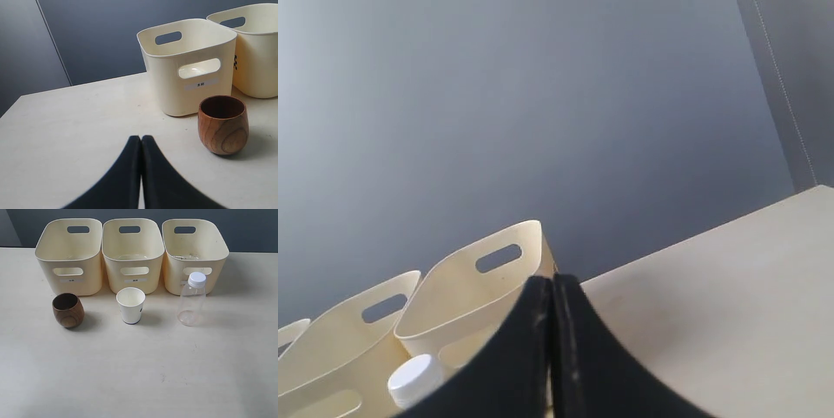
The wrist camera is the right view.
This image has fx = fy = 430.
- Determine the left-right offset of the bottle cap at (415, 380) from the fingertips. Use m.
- left: 0.104m
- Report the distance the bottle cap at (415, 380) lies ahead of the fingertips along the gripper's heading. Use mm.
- 158mm
